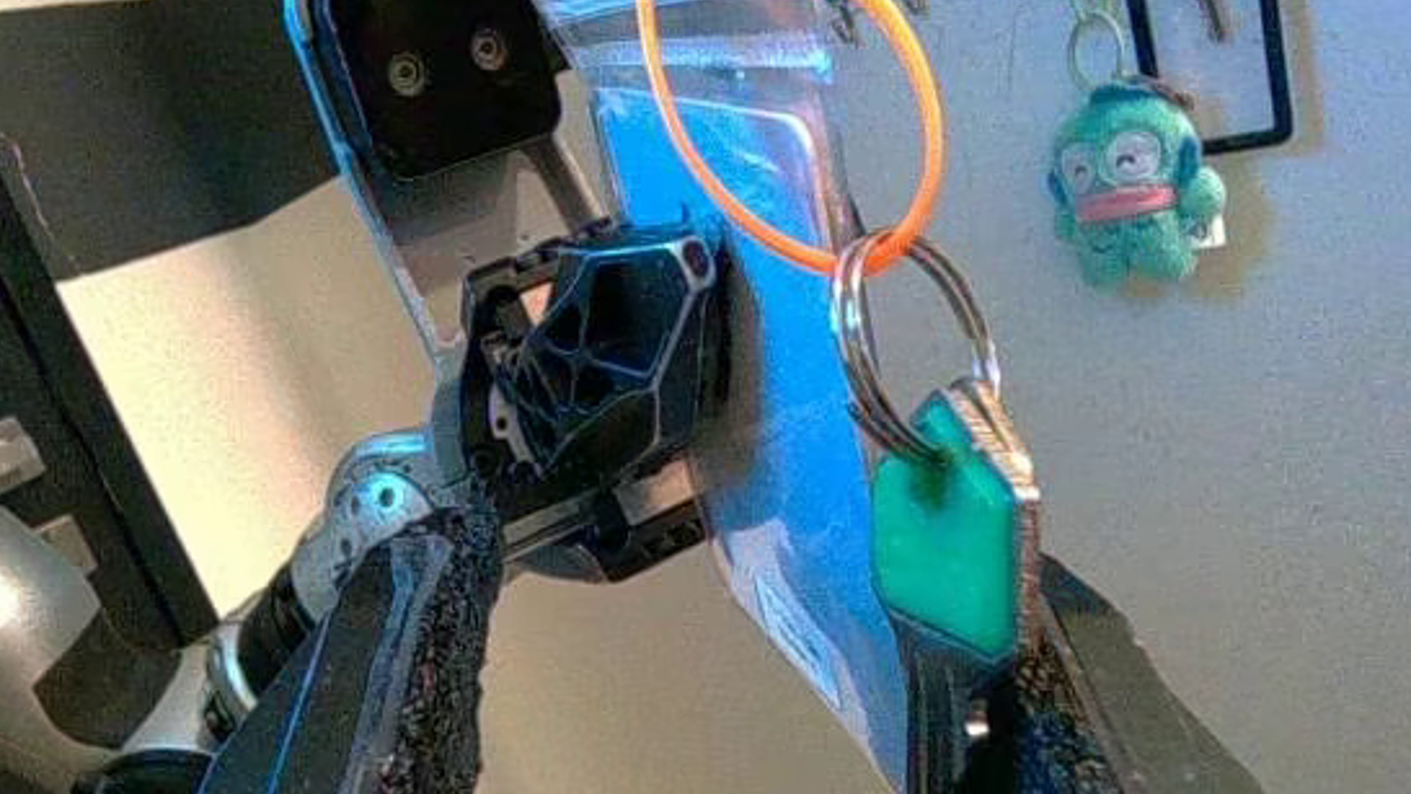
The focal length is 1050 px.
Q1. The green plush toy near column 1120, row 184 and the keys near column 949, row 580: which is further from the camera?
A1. green plush toy

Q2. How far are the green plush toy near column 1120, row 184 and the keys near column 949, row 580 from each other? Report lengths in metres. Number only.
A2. 0.469

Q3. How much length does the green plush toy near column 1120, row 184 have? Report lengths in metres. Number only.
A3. 0.095

